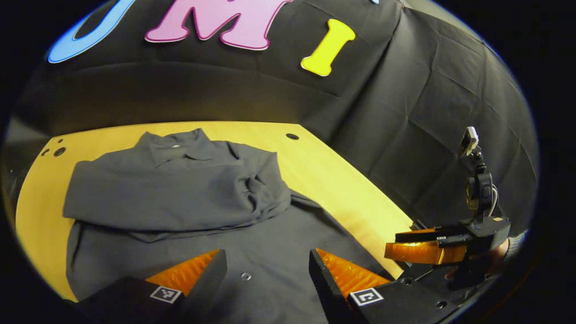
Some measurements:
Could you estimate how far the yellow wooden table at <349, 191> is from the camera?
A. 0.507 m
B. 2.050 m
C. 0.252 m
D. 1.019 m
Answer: A. 0.507 m
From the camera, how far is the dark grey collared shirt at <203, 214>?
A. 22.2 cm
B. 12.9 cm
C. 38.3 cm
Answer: A. 22.2 cm
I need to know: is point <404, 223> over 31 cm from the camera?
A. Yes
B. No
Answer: A. Yes
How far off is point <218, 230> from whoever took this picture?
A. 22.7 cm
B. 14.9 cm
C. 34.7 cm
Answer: A. 22.7 cm
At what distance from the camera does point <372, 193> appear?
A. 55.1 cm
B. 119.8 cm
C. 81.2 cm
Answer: A. 55.1 cm
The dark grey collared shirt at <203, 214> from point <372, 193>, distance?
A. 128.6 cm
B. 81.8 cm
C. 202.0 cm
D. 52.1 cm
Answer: D. 52.1 cm
